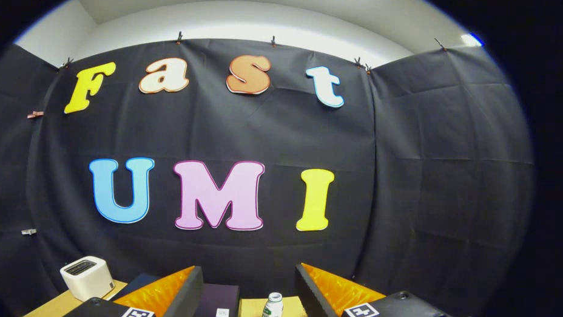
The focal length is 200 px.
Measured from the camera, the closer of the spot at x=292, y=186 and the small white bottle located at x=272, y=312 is the small white bottle located at x=272, y=312.
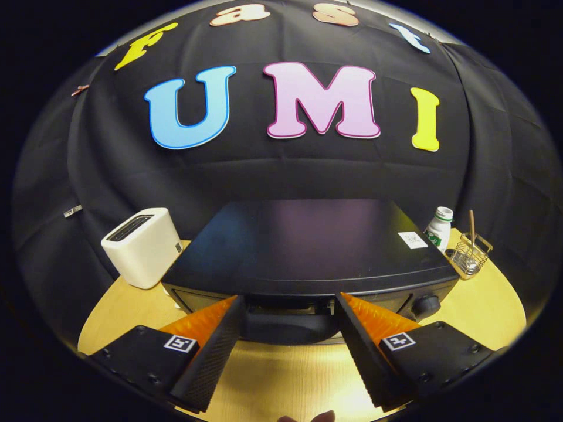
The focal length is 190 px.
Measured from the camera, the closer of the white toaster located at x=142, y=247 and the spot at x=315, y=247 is the spot at x=315, y=247.
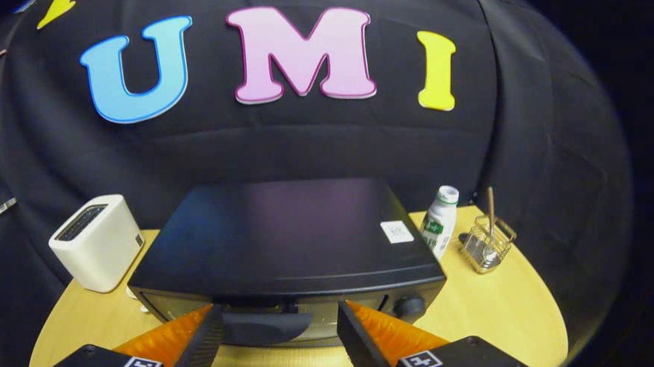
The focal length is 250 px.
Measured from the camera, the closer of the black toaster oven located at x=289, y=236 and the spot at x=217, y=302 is the spot at x=217, y=302.
